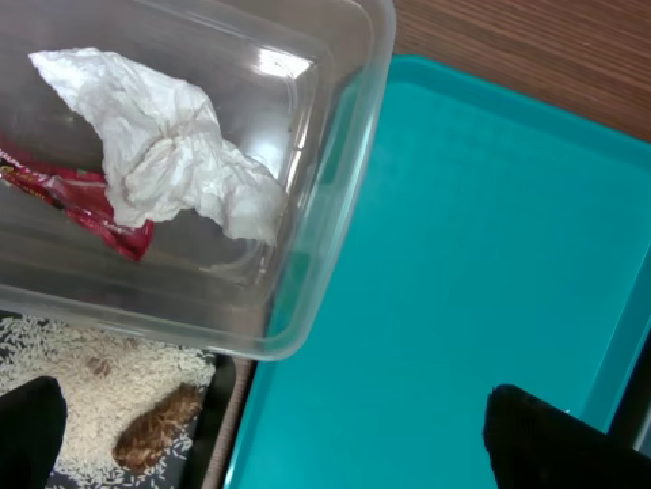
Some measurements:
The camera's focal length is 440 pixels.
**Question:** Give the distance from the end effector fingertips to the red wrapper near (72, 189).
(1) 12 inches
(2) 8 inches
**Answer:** (2)

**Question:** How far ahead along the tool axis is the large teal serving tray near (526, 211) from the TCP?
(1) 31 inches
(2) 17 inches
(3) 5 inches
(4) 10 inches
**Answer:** (4)

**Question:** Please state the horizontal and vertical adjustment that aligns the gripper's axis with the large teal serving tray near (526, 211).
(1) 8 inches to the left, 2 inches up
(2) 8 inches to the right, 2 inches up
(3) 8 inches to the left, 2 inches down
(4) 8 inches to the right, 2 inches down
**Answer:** (4)

